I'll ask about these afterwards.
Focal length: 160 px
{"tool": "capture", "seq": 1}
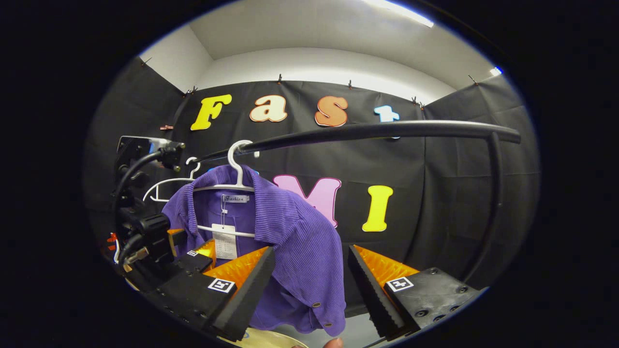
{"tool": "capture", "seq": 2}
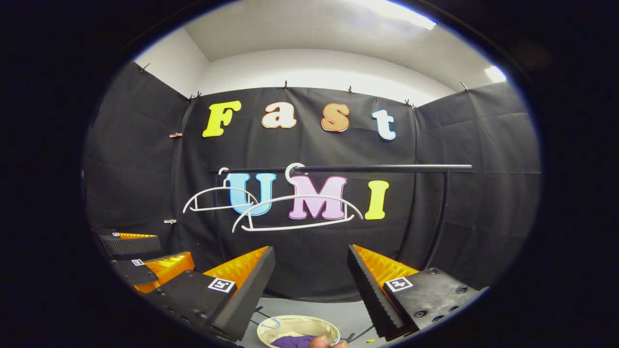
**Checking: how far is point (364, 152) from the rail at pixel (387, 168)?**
732 millimeters.

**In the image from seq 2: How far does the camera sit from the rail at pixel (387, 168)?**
289 millimeters.

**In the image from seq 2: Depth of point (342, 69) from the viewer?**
1202 millimeters.

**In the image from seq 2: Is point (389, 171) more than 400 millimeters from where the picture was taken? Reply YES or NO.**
NO.

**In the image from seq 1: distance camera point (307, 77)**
1104 millimeters.

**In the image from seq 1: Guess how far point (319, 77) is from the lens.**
1113 millimeters.

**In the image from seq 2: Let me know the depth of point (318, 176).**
929 millimeters.

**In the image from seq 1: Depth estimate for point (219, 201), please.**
258 millimeters.

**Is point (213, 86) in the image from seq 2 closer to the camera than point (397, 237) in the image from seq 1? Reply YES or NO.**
NO.

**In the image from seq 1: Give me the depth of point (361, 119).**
845 millimeters.

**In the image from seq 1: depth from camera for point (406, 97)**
964 millimeters.

